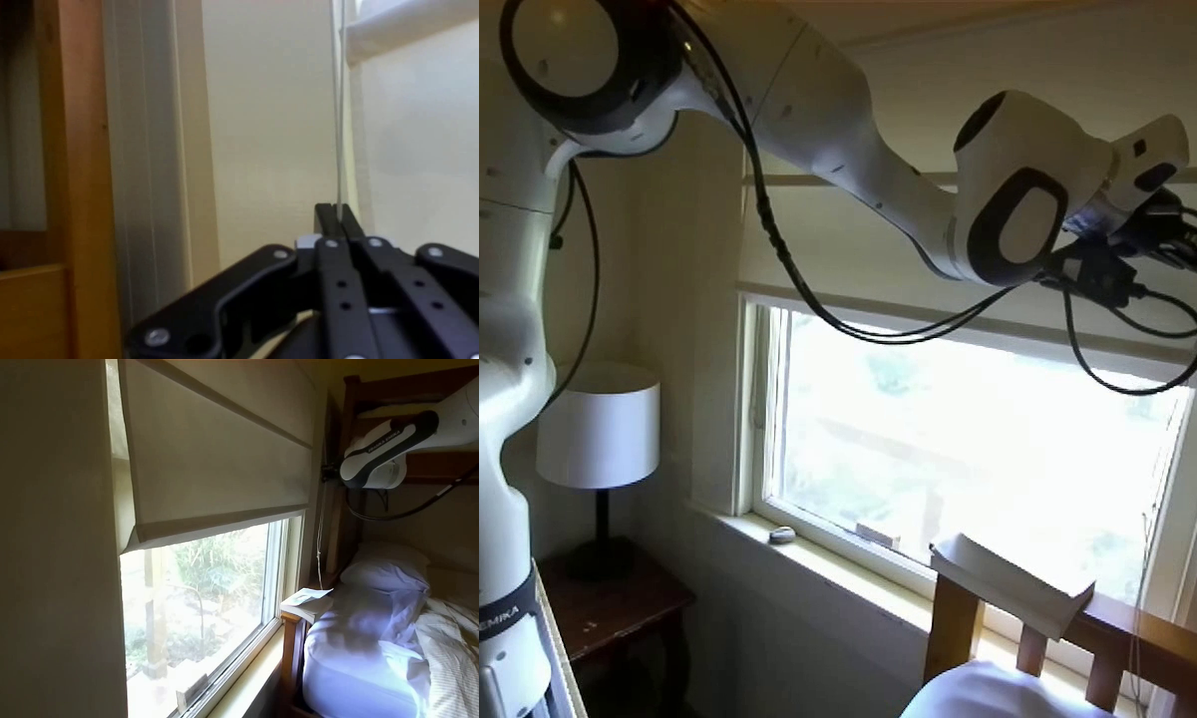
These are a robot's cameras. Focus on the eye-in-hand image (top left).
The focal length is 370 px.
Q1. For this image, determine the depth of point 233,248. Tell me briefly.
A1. Somewhere near 32.4 cm.

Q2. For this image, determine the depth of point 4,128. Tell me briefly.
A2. Somewhere near 124.9 cm.

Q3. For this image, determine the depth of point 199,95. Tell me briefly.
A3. Somewhere near 39.0 cm.

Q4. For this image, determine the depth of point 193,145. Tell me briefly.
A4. Somewhere near 40.1 cm.

